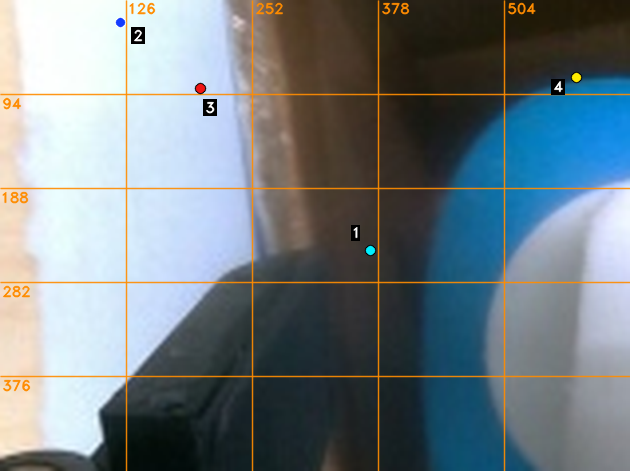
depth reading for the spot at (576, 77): 26.4 centimetres
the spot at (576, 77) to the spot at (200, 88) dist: 12.5 centimetres
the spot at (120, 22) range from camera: 31.2 centimetres
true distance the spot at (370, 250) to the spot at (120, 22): 18.5 centimetres
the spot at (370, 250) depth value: 15.9 centimetres
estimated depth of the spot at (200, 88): 30.2 centimetres
